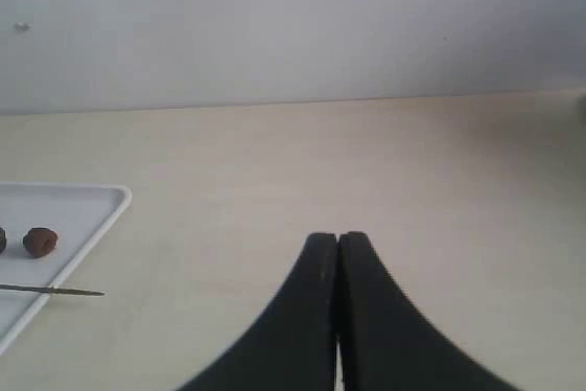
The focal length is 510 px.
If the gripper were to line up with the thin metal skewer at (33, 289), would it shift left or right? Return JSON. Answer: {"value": "left"}
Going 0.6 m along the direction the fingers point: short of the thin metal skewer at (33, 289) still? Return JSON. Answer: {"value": false}
